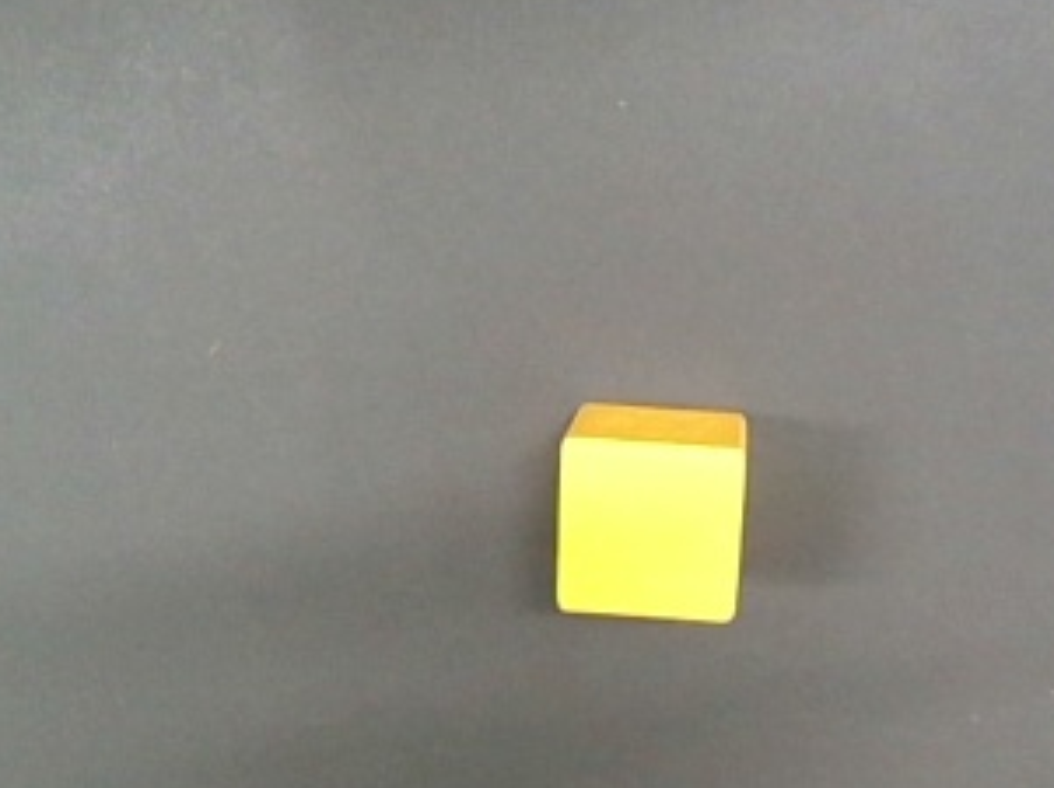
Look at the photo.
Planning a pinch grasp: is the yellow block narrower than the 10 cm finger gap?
yep
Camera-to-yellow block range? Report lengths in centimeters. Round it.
37 cm
